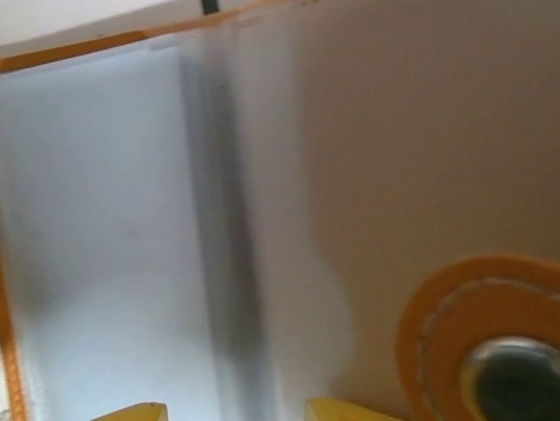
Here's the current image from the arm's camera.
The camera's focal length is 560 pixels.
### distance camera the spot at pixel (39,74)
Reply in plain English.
Its depth is about 11.8 centimeters.

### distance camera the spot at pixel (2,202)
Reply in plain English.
Its depth is about 13.3 centimeters.

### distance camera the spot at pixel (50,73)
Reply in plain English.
Its depth is about 11.6 centimeters.

